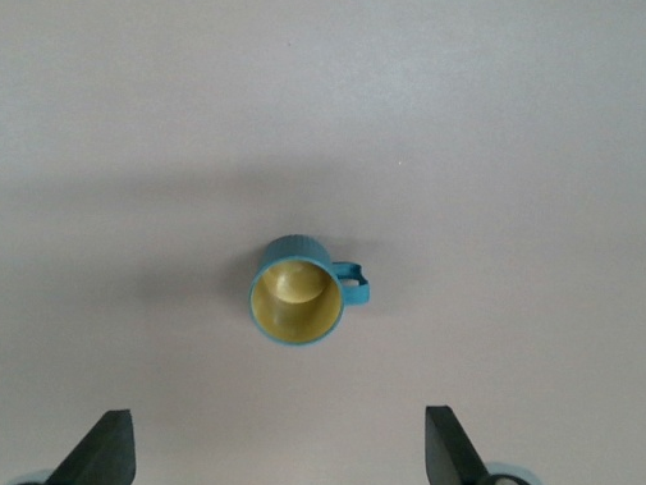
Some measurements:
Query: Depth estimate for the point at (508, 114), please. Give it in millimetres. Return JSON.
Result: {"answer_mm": 487}
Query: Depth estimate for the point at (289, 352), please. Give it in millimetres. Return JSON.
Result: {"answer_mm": 540}
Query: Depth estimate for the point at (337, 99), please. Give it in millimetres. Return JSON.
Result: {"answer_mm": 476}
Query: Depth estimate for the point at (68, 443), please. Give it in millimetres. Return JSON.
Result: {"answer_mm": 553}
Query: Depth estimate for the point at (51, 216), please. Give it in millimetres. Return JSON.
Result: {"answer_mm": 492}
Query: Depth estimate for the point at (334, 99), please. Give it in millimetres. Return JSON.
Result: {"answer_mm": 476}
